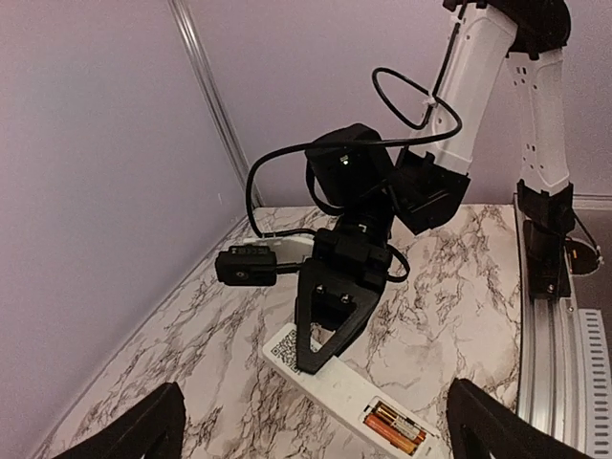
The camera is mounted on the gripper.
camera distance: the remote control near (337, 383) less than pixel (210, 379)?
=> Yes.
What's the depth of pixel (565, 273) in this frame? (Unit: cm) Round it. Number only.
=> 40
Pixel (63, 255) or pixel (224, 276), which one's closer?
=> pixel (224, 276)
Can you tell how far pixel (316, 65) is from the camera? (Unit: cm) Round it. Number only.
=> 66
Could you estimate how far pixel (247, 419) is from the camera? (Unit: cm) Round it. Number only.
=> 39
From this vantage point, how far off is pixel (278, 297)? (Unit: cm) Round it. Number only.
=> 59
